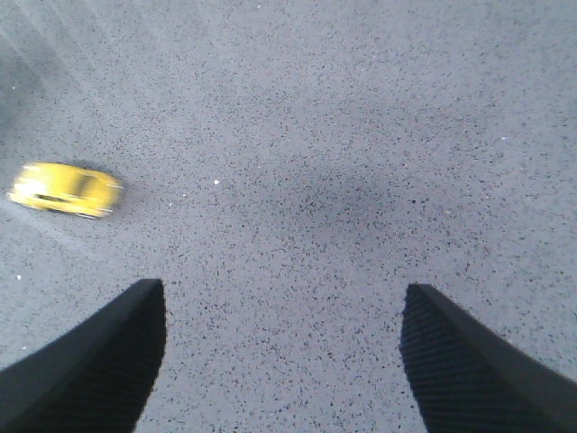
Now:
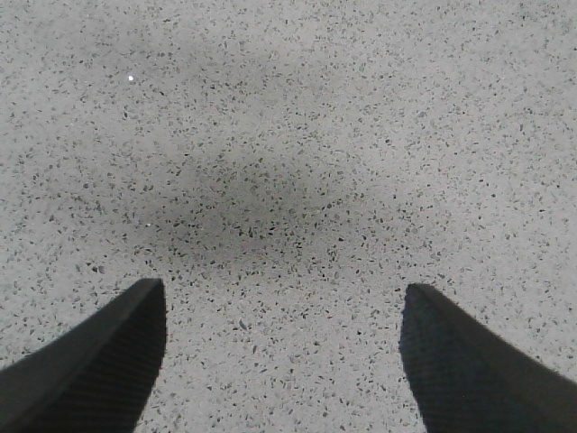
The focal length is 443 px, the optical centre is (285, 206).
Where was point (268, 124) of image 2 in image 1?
[241, 340]
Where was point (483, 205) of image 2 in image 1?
[403, 416]
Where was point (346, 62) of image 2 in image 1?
[302, 287]
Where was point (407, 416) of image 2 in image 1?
out of view
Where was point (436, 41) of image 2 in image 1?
[374, 268]
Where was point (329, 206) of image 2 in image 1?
[280, 411]
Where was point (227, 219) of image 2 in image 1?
[205, 419]
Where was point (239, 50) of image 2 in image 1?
[226, 278]
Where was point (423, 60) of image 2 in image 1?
[362, 285]
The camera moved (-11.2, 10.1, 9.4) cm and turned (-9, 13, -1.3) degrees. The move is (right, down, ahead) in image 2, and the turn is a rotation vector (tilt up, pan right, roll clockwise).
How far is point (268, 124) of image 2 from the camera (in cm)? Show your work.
Same point in image 1: (241, 340)
Lens distortion: small
Corrected for the turn = (241, 340) rotated by (9, -13, 1.3) degrees = (136, 269)
Disparity in y = 269 - 124 = 145 px
Pixels from centre = 269 - 206 = 63 px
Depth = (focal length * move down - pixels from centre * move ahead) / disparity = (443 * 10.1 - 63 * 9.4) / 145 = (4474.3 - 592.2) / 145 = 3882.1 / 145 = 26.8 cm
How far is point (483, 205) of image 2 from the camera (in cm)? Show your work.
Same point in image 1: (403, 416)
Lens distortion: small
Corrected for the turn = (403, 416) rotated by (9, -13, 1.3) degrees = (292, 332)
Disparity in x = 292 - 483 = -191 px
Pixels from centre = 292 - 285 = 7 px
Depth = (focal length * move right - pixels from centre * move ahead) / disparity = (443 * (-11.2) - 7 * 9.4) / (-191) = (-4961.6 - 65.8) / (-191) = -5027.4 / (-191) = 26.3 cm
